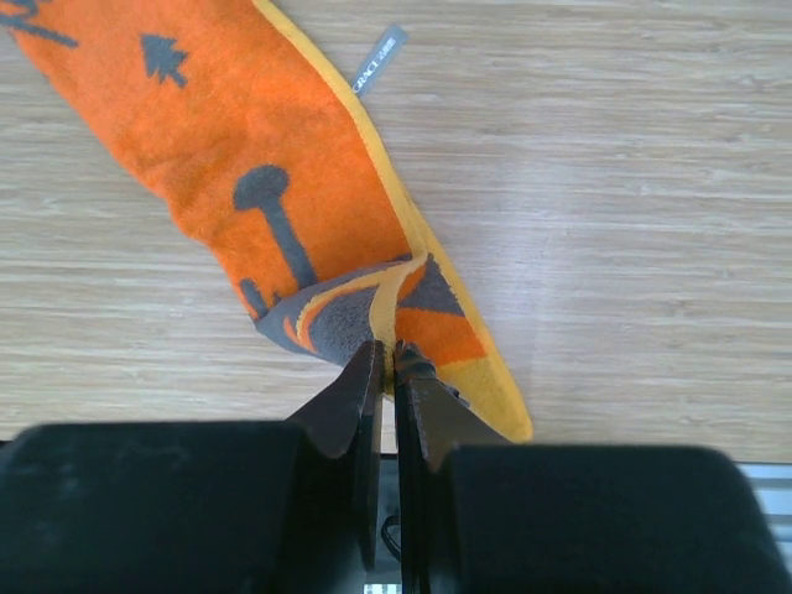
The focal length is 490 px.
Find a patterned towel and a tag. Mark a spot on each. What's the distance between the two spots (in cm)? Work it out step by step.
Patterned towel: at (210, 98), depth ~ 29.0 cm
Tag: at (394, 37), depth ~ 28.9 cm
Difference across the image ~ 11.6 cm
Depth difference = 29.0 - 28.9 = 0.1 cm
Straight-line distance = sqrt(difference across the image**2 + depth difference**2) = sqrt(11.6**2 + 0.1**2) = 11.6 cm
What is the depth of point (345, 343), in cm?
19.4
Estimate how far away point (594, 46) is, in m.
0.29
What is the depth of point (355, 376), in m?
0.11
